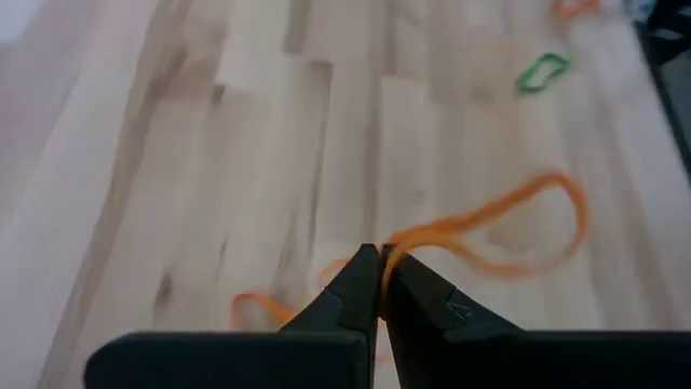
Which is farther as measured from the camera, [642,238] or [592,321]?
[642,238]

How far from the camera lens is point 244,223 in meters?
0.230

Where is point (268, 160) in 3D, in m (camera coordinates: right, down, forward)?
(-0.057, -0.027, 0.250)

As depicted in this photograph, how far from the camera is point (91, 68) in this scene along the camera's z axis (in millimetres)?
246

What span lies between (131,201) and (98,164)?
0.033m

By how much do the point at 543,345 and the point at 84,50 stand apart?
324 millimetres

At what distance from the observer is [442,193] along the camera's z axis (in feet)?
0.897

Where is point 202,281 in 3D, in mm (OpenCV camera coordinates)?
(-88, 51, 211)

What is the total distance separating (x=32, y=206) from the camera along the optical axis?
204mm

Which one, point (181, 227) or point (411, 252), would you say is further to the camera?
point (411, 252)

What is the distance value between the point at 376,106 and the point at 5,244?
10.13 inches

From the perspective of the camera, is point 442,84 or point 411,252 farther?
point 442,84

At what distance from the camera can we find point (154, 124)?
0.241 metres

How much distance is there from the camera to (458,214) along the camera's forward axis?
269 millimetres

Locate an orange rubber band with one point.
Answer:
(507, 229)

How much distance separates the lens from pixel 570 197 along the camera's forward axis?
30.2cm

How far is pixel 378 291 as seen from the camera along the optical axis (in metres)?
0.078

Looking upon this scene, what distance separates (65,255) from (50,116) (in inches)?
3.81
